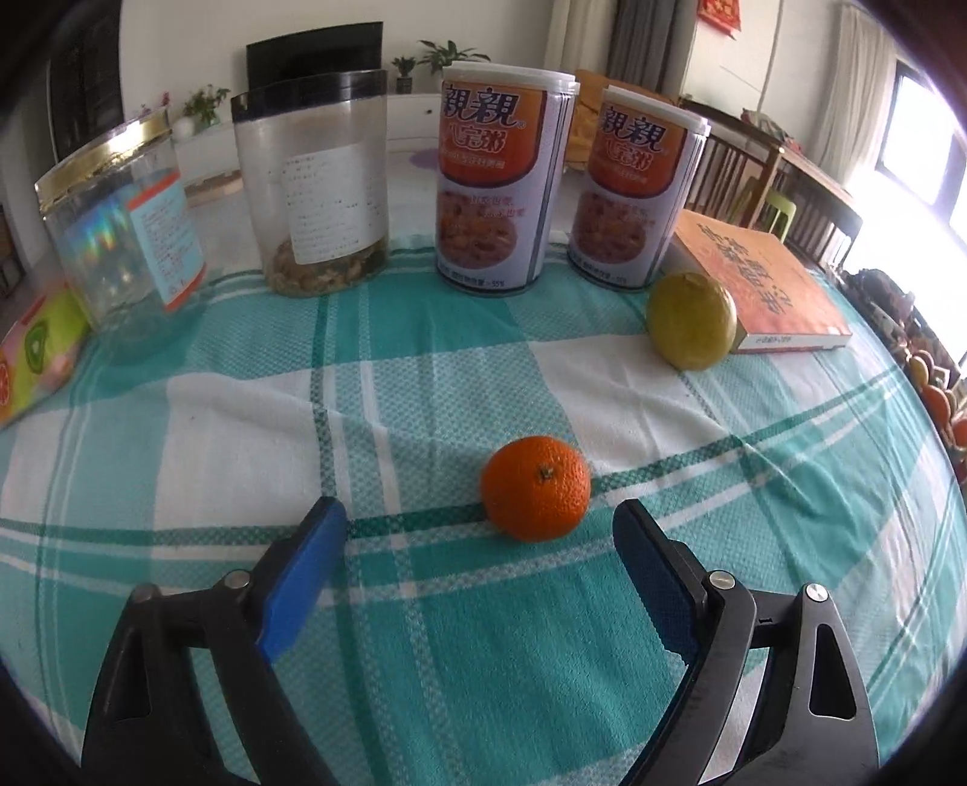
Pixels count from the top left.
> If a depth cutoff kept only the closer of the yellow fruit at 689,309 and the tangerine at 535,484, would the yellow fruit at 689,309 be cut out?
yes
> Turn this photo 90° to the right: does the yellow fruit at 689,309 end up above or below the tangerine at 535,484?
below
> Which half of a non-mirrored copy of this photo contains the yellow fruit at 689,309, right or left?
right
